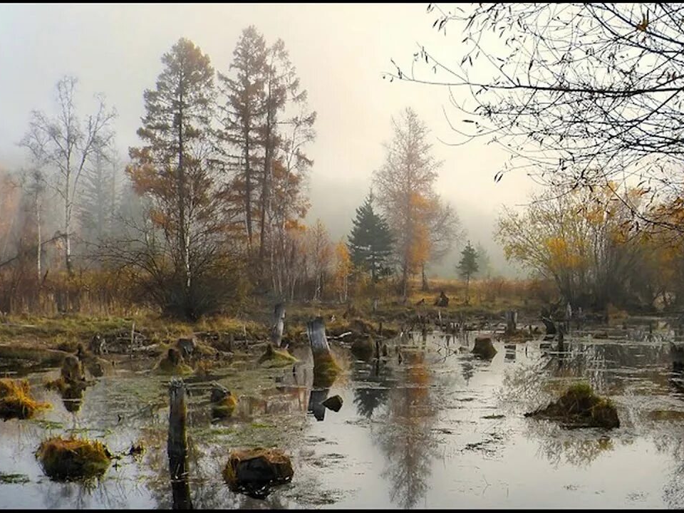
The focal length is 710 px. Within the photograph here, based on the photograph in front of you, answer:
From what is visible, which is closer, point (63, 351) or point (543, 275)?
point (63, 351)

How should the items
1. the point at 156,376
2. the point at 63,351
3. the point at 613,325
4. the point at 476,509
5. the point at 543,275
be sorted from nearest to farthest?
the point at 476,509 → the point at 156,376 → the point at 63,351 → the point at 613,325 → the point at 543,275

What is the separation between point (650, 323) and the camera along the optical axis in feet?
102

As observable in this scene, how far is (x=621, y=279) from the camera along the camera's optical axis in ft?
125

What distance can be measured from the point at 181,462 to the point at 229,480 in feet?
3.37

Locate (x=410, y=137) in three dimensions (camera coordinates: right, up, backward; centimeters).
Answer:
(452, 793, -4701)

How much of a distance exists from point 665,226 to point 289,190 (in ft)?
101

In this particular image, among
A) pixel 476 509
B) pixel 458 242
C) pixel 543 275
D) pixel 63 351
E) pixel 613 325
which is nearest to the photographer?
pixel 476 509

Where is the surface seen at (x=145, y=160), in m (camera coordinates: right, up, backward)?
(-9.32, 4.55, -33.37)

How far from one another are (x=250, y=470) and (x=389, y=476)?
1.58m

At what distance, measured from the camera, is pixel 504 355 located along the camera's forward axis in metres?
20.3

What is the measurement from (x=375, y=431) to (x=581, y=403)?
338cm

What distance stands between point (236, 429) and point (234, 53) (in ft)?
101

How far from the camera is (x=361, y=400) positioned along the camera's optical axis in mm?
12647

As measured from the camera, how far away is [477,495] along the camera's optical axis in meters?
7.29

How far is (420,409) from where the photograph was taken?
39.1 feet

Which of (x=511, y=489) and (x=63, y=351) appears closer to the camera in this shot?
(x=511, y=489)

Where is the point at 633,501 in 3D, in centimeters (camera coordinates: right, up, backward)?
(295, -248, -720)

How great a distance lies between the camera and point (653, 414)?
11.3m

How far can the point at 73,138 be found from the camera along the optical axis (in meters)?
35.6

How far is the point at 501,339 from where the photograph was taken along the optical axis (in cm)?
2552

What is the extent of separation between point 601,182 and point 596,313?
3349cm

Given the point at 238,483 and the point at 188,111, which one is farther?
the point at 188,111
